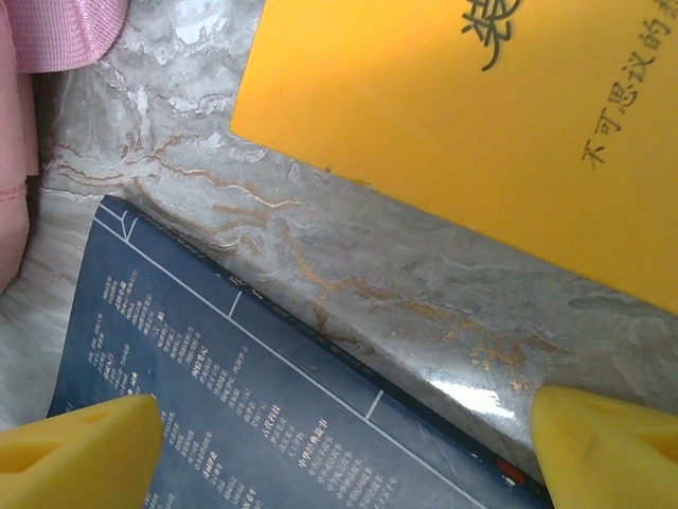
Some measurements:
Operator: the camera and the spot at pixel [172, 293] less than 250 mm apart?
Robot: Yep.
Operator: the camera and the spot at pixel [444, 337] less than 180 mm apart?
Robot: Yep.
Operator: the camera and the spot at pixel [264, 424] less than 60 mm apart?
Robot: Nope.
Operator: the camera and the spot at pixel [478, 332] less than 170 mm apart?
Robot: Yep.
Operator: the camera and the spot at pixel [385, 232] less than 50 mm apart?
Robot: Nope.
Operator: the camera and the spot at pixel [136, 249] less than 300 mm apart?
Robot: Yep.
